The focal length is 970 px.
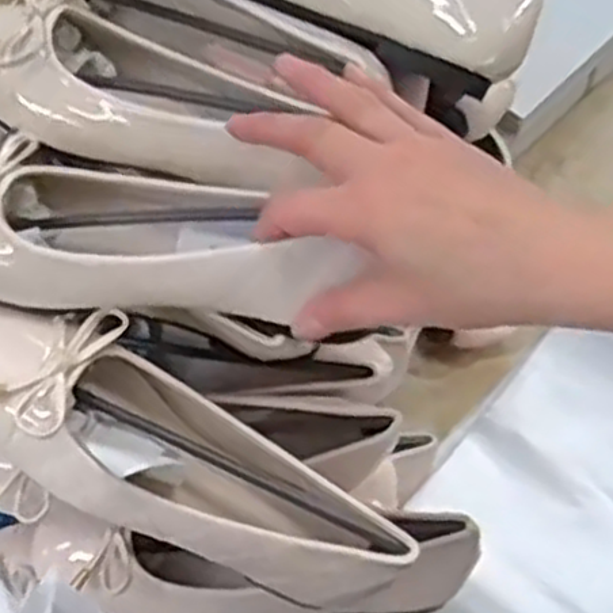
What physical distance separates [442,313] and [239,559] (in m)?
0.17

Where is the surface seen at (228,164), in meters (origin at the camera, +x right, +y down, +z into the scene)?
(-0.039, -0.070, 0.481)

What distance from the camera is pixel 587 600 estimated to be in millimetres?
692

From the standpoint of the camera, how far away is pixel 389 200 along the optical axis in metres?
0.40

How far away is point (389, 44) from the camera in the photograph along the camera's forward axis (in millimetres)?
508

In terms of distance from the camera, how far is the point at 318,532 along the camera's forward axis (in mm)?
507

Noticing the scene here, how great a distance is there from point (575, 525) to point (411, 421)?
0.454 ft

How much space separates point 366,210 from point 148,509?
0.18m

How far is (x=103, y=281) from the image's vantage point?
1.479 feet

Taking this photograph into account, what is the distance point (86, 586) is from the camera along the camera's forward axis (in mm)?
530

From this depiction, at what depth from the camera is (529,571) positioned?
2.275ft

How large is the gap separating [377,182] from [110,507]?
207 millimetres

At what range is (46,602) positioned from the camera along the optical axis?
1.286 feet

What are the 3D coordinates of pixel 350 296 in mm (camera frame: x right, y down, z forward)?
(18, -4, 427)

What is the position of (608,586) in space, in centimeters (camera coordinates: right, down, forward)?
(20.9, 19.6, 70.0)

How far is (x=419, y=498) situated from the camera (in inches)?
28.42
